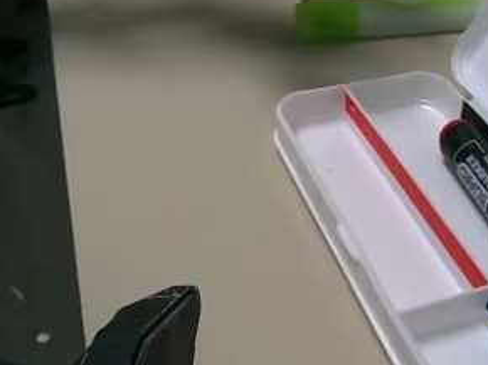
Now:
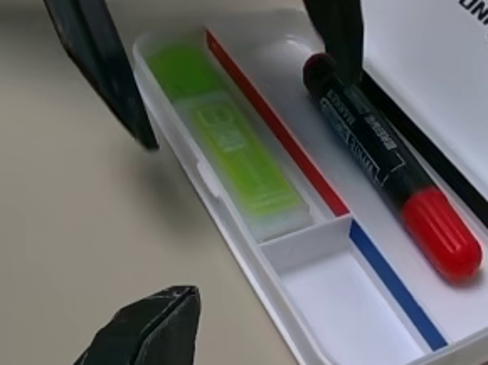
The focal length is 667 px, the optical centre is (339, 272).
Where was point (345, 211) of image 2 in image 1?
[484, 282]
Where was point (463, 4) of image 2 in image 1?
out of view
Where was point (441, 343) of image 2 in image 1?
out of view
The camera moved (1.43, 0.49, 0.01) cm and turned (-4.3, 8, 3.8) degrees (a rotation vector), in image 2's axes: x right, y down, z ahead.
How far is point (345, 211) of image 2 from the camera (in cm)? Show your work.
Match in image 1: (484, 282)
Lens distortion: small
Without the rotation = (484, 282) rotated by (4.3, -8, -3.8) degrees = (388, 226)
Shift in x = 388 − 345 = 43 px
Pixels from centre = 388 − 339 = 49 px
Depth = (focal length × move right − pixels from centre × move ahead) / shift = (667 × 1.43 − 49 × 0.01) / 43 = (953.81 − 0.49) / 43 = 953.32 / 43 = 22.2 cm
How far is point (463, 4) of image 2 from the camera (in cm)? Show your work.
Match in image 1: out of view, so can't triangulate
Depth by eye ≈ 26.1 cm
